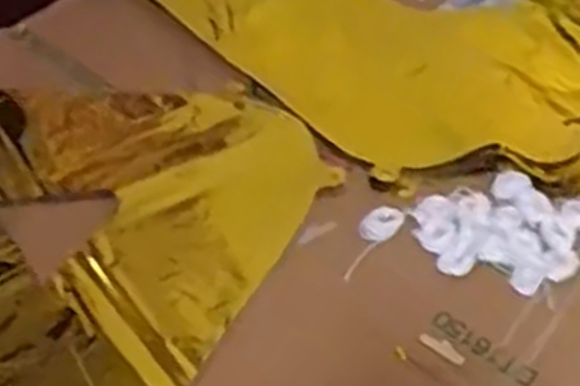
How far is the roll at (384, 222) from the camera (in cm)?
57.7
